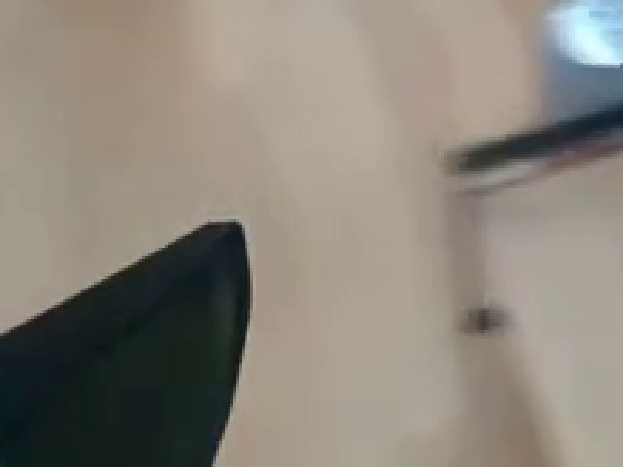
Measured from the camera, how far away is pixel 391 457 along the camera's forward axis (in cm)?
48.1

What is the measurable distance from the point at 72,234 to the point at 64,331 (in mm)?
497

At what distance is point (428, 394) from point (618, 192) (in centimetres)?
17.4

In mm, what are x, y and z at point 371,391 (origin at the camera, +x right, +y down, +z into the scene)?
(33, 81, 497)

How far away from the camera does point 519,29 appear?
57.5 centimetres

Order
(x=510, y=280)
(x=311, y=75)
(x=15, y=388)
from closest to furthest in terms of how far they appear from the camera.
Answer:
1. (x=15, y=388)
2. (x=510, y=280)
3. (x=311, y=75)

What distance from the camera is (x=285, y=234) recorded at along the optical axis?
1.781 ft

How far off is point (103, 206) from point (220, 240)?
480 millimetres

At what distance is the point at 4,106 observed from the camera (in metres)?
0.614

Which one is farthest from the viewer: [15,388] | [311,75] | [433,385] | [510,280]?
[311,75]

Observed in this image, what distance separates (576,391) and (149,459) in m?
0.271

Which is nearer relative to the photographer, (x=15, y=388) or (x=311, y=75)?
(x=15, y=388)

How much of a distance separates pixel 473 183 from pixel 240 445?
0.217 m

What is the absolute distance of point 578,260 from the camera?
353 mm

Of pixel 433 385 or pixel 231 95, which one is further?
pixel 231 95

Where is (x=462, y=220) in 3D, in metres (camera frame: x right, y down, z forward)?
(0.087, -0.007, 0.527)

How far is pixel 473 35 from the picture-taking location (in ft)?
1.897

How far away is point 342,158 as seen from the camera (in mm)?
557

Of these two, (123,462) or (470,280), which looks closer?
(123,462)

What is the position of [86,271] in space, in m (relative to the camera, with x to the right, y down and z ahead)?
(-0.122, 0.020, 0.555)

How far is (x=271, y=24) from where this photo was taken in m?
0.609

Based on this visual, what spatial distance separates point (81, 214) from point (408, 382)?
21.7cm

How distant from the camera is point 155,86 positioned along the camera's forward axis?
23.70 inches
